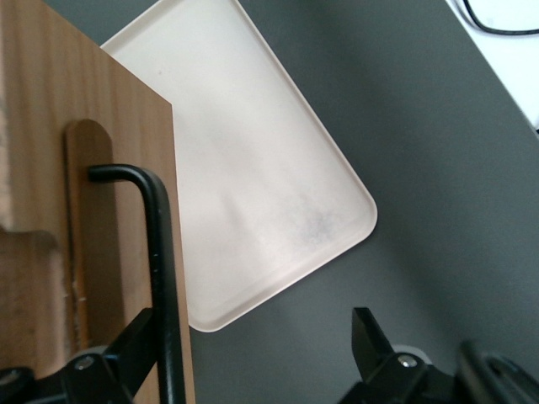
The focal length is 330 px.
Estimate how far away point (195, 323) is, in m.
0.40
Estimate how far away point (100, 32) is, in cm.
42.0
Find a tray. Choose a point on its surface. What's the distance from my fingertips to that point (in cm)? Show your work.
Where the fingertips would meet: pixel (253, 313), depth ~ 15.5 cm
Tray: pixel (274, 201), depth ~ 39.1 cm
Forward = object depth - fingertip depth = 39.1 - 15.5 = 23.6 cm
Right of the fingertips ~ 1.0 cm
Down from the fingertips ~ -5.4 cm
Straight-line distance = sqrt(forward**2 + right**2 + down**2) = sqrt(23.6**2 + 1.0**2 + (-5.4)**2) = 24.2 cm
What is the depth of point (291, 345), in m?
0.39
